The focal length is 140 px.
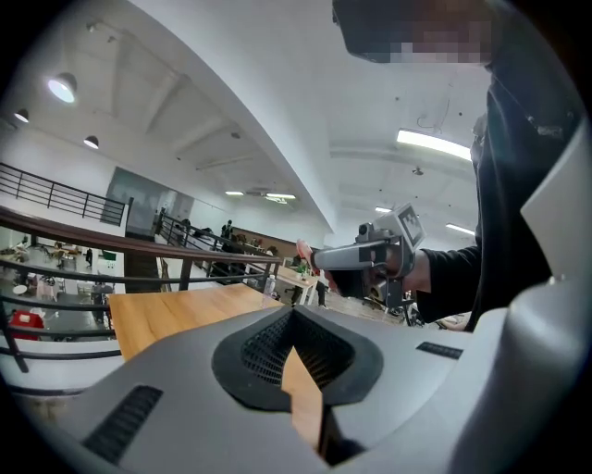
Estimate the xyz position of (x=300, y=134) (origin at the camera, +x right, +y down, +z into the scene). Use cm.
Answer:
(6.6, -127.9, 147.2)

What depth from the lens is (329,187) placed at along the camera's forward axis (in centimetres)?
298.1

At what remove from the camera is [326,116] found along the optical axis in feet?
5.77

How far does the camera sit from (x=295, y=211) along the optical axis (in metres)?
5.17

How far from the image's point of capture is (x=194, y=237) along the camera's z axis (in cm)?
266.3

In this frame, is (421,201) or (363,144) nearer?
(363,144)

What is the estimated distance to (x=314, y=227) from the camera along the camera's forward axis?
488.6 centimetres

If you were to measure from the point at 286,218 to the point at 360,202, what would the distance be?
8.756 feet

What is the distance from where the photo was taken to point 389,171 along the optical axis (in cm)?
246.5

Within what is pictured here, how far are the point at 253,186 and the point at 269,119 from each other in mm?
4435

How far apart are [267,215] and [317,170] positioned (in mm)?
3594

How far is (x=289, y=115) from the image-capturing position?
121.2 centimetres

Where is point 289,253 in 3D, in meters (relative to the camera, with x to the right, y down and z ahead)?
(-0.175, 0.494, 5.121)

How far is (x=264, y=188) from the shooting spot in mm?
5050

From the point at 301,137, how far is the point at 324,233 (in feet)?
11.55

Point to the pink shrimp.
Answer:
[302,252]

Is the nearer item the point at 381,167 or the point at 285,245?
the point at 381,167

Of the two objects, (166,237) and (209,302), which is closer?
(209,302)
